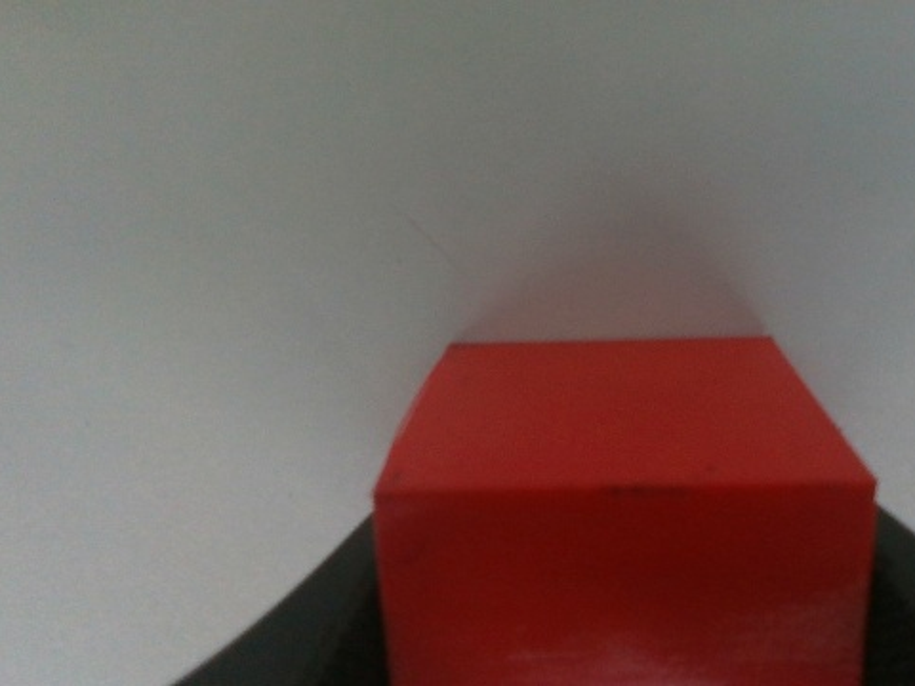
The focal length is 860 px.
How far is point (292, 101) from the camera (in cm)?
12.1
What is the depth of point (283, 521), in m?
0.139
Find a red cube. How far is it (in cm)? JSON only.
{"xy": [626, 488], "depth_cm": 8.9}
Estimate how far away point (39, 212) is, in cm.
12.6
